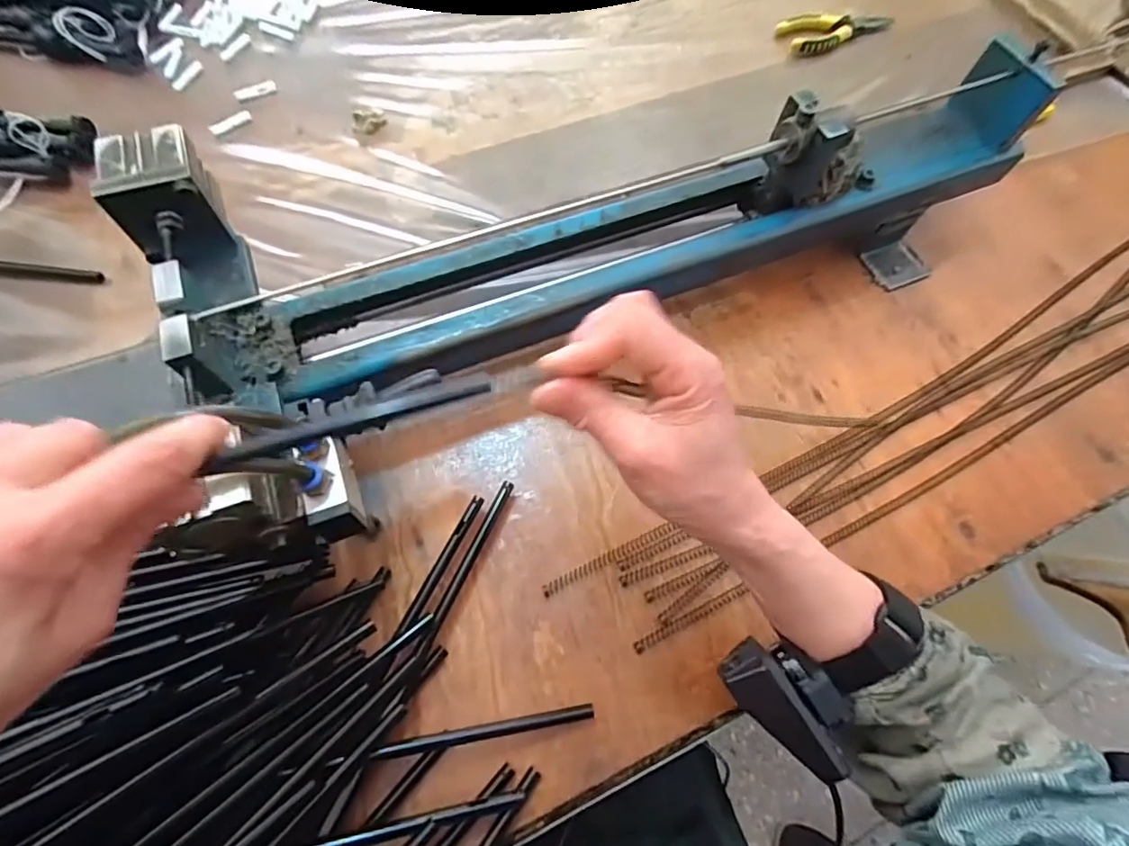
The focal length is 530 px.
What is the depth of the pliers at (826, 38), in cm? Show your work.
Edge pixels: (775, 26), (890, 26)
Actual span across the view: about 14.2 cm
Span in pixels = 890 - 775 = 115 px
Depth = focal length * actual span / span in pixels = 530 * 14.2 / 115 = 65.4 cm
